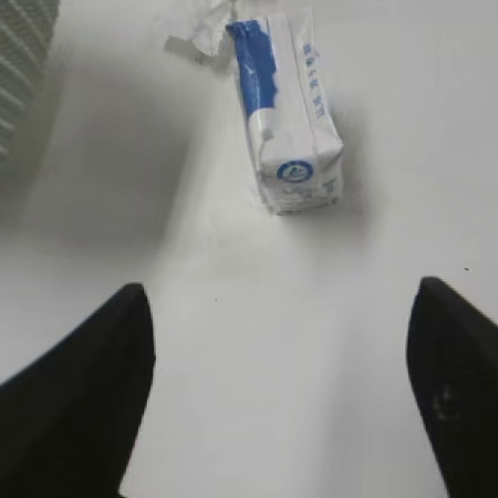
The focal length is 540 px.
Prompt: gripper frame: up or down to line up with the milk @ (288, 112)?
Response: Up

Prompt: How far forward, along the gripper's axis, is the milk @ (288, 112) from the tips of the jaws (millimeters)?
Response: Approximately 105 mm

